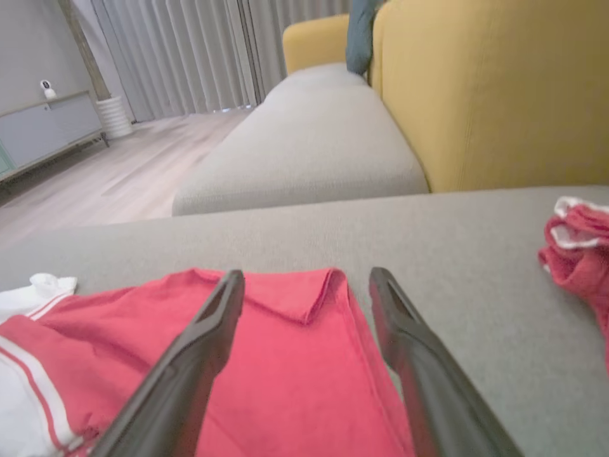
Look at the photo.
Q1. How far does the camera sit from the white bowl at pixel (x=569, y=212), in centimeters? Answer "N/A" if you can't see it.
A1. N/A

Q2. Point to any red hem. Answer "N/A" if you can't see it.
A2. (x=289, y=355)

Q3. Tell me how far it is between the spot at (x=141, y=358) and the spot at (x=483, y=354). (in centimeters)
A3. 24.8 cm.

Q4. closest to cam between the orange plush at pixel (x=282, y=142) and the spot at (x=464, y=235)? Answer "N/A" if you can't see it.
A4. N/A

